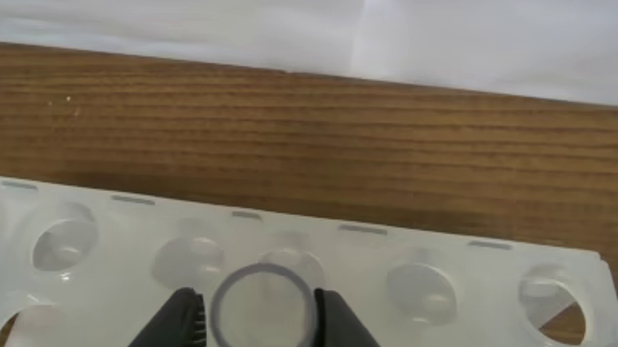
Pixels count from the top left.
Q: What is the distance between the camera and the spot at (368, 207), in inches?
A: ~9.8 inches.
Q: Measure how far the spot at (129, 50) and the rack at (113, 286) are from each other. Report lengths in inches.
A: ~7.9 inches.
Q: Let me know the depth of the spot at (68, 120). Report lengths in inches.
A: ~10.4 inches.
Q: What's the depth of the rack at (113, 286) in this frame, in inches?
A: ~4.9 inches.
Q: For the spot at (436, 0) and the spot at (129, 50), which is farther from the camera?
A: The spot at (129, 50).
Q: What's the distance to the spot at (433, 136) from the camera position, in inches?
A: ~10.9 inches.
Q: Would you say the spot at (391, 125) lies more than 8 inches from where the camera is?
A: Yes.
